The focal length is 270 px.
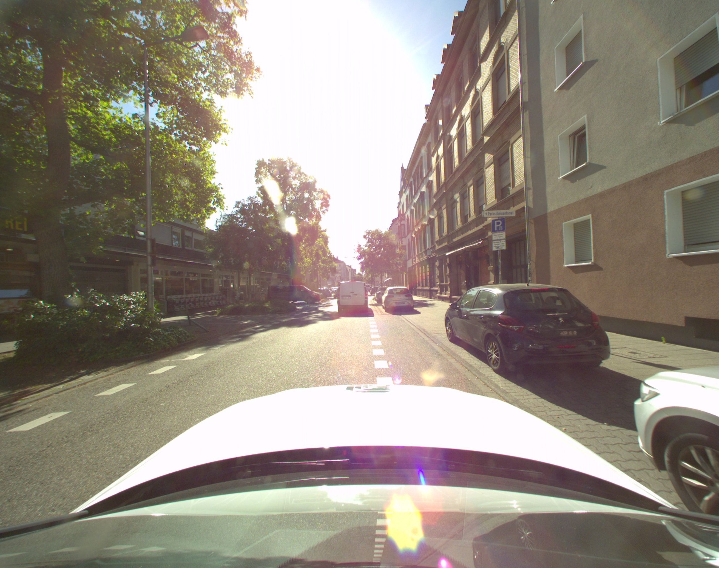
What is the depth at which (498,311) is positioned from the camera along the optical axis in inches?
180

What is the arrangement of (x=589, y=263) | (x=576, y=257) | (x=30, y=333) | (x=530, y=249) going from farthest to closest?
1. (x=530, y=249)
2. (x=576, y=257)
3. (x=589, y=263)
4. (x=30, y=333)

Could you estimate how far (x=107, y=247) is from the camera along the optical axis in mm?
7880

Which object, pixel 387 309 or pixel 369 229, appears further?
pixel 369 229

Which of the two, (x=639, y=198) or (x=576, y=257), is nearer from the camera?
(x=639, y=198)

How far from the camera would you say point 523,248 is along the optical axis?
40.8 ft

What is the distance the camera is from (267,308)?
57.4 feet

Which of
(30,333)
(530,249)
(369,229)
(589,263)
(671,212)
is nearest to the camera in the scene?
(671,212)

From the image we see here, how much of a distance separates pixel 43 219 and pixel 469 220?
1774cm

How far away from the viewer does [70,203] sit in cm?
729

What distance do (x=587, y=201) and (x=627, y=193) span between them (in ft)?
3.79

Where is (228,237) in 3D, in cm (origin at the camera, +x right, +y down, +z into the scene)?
(-862, -281, 1705)

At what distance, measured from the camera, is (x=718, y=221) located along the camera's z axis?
5168mm

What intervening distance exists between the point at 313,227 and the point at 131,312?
2491 centimetres

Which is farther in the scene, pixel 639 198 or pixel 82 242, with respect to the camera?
pixel 82 242

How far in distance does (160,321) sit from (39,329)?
216 centimetres

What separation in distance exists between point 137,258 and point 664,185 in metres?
22.1

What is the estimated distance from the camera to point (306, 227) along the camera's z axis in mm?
31268

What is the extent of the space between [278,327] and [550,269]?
10100 mm

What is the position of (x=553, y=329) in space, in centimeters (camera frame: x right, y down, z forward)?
(288, 71, 409)

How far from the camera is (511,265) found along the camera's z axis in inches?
526

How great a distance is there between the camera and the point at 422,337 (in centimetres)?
778

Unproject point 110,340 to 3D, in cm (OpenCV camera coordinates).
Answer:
(-626, 142, 663)
